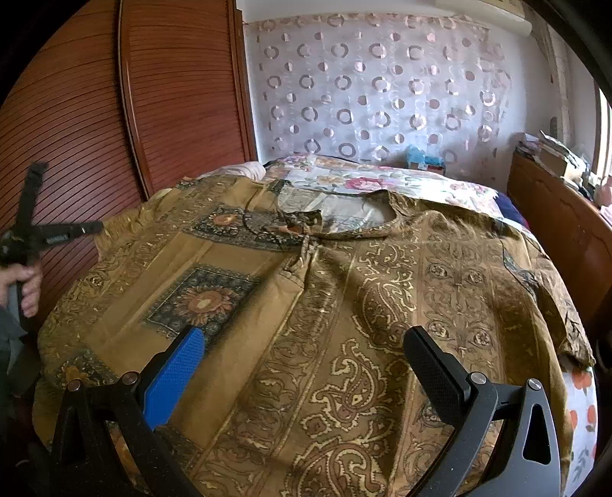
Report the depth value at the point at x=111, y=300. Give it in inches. 8.5 in
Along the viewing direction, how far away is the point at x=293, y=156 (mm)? 1392 mm
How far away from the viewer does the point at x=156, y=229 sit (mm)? 296 mm
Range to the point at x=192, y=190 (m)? 0.379 m
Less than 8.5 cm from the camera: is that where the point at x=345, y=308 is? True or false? False
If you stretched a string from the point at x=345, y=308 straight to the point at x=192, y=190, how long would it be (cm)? 33.9 cm
